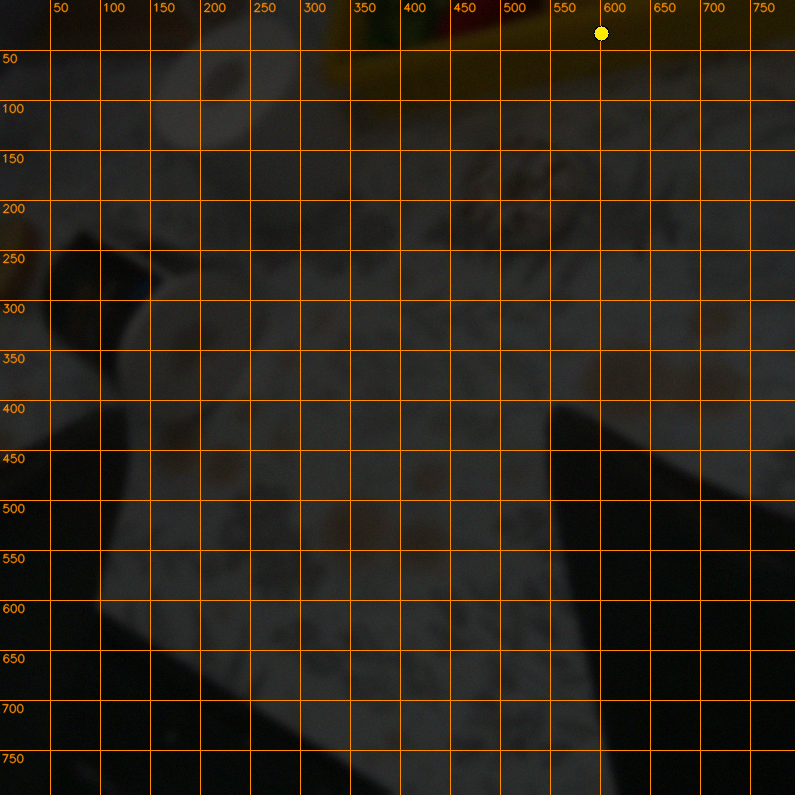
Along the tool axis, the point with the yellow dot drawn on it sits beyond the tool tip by 355 mm.
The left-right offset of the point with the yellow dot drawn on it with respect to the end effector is 156 mm to the right.
